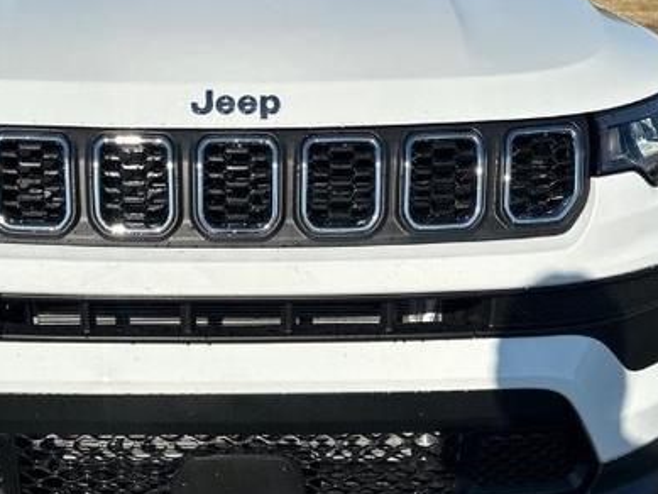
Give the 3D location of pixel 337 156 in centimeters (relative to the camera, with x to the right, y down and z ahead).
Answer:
(1, -16, 193)

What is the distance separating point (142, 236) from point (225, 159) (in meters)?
0.20

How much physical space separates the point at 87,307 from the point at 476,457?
0.76 metres

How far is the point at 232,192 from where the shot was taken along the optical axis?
192 centimetres

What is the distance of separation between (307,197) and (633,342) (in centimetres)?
67

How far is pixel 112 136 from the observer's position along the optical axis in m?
1.88

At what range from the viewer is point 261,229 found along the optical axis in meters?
1.92

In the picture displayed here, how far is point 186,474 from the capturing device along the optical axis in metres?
1.98

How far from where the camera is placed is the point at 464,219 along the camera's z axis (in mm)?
1978

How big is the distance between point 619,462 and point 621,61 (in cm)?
79

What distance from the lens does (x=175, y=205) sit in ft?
6.25

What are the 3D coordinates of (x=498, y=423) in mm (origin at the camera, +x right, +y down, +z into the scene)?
(295, 310, 1996)

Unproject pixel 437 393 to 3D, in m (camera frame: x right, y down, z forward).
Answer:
(0.19, 0.25, 1.95)

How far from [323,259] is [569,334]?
0.46 meters

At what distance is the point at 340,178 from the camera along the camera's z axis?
6.35 feet

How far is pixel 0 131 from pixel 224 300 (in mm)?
490

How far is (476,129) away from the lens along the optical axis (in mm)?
1955

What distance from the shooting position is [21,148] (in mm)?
1887
